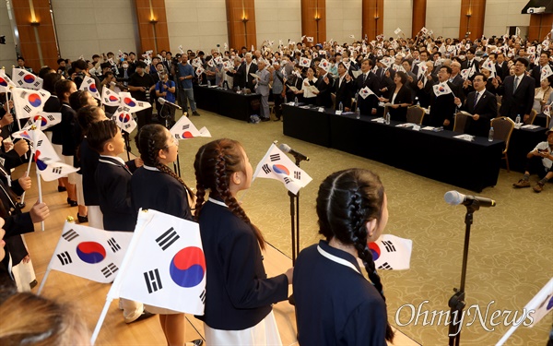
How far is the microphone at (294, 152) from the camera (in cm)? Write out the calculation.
Edges: (279, 143), (308, 161)
Physical span across the line of sight ≈ 25.3 cm
Span in the image = √((308 − 279)² + (161 − 143)²) = 34 px
Focal length ≈ 440 px
Distance = focal length × physical span ÷ span in the image = 440 × 25.3 ÷ 34 = 327.4 cm
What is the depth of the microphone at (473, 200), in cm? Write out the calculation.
Edges: (443, 197), (495, 200)
Physical span across the line of sight ≈ 27.9 cm
Span in the image = √((495 − 443)² + (200 − 197)²) = 52 px
Distance = focal length × physical span ÷ span in the image = 440 × 27.9 ÷ 52 = 236.1 cm
